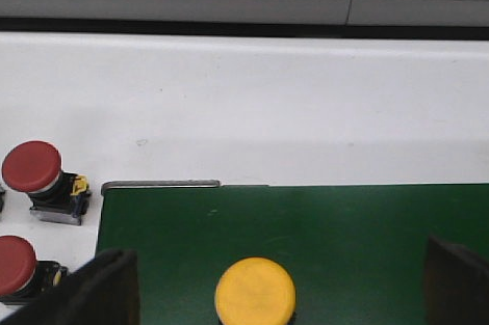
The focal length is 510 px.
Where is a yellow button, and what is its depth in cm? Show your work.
Position in the image: (254, 297)
Edges: (215, 298), (296, 298)
Size in pixels = 296 - 215 = 81 px
Real size: about 3.9 cm
Depth = focal length * real size / size in pixels = 510 * 3.9 / 81 = 24.6 cm
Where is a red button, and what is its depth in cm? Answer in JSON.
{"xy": [4, 263], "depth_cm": 30.9}
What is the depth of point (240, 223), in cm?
33.3
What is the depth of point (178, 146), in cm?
43.5
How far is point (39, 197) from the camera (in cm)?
35.6
